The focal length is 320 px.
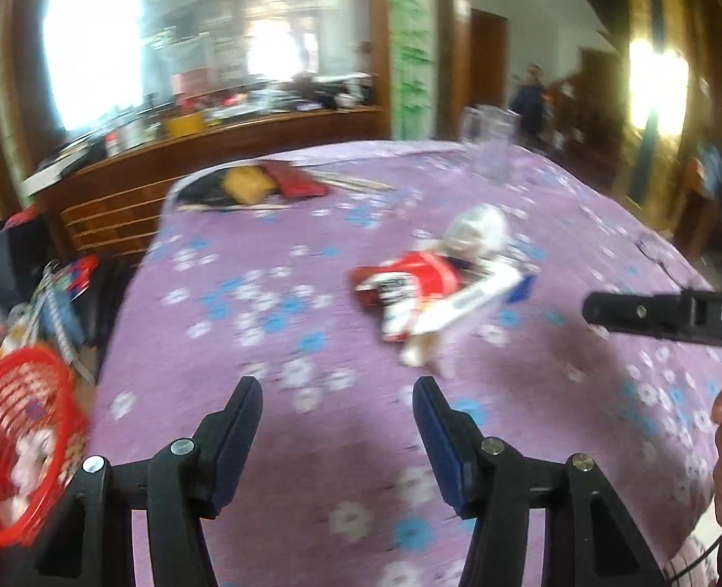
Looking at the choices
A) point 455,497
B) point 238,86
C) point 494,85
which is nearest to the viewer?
point 455,497

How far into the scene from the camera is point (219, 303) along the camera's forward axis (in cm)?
29.7

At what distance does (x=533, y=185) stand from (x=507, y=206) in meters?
0.166

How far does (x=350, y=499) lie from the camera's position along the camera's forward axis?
16.4 cm

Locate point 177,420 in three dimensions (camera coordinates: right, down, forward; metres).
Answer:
(-0.134, 0.094, 0.196)

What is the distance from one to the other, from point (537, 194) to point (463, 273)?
0.397 meters

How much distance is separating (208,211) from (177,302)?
221 millimetres

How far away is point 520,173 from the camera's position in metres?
0.622

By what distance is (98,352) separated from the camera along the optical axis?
0.602 metres

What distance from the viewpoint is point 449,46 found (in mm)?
772

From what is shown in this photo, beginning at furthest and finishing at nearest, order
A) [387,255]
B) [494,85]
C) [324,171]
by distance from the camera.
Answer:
1. [494,85]
2. [324,171]
3. [387,255]

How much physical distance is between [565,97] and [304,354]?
11.561 ft

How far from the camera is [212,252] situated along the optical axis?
1.217ft

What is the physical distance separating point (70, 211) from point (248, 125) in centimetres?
68.7

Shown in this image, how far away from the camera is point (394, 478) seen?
0.571 feet

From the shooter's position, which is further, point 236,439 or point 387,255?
point 387,255

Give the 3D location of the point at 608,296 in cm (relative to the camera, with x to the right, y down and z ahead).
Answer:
(13.3, 0.1, 13.5)

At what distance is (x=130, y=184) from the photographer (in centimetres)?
72.4

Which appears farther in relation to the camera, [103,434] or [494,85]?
[494,85]

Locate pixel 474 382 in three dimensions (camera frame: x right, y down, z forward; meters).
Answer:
(0.088, 0.067, 0.229)

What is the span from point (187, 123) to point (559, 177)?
94.0 cm

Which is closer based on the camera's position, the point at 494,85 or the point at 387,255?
the point at 387,255

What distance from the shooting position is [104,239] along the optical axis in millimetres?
806
